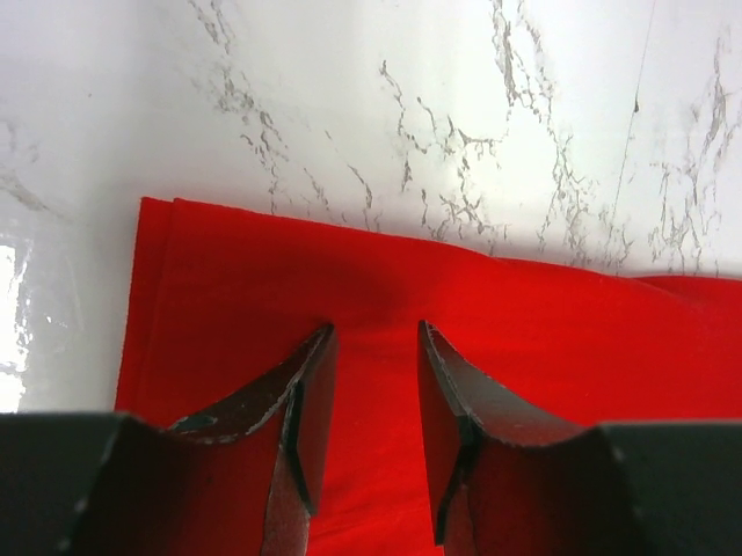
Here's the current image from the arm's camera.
<question>Tell me whether the red cloth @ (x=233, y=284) sits left of the fingers.</question>
<answer>yes</answer>
<question>Depth estimate for the red cloth, please. (in millimetres) No need to be exact.</question>
<answer>132</answer>
